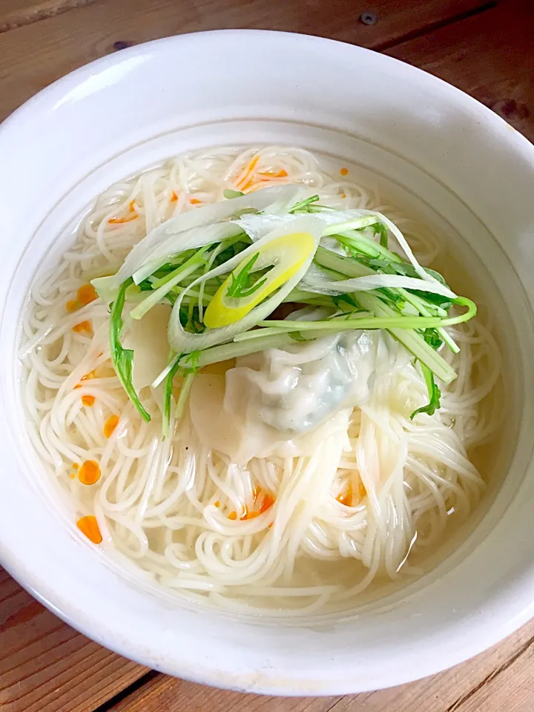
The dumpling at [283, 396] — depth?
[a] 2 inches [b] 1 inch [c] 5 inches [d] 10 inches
[d]
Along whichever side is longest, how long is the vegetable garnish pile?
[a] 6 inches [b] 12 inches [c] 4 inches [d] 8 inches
[c]
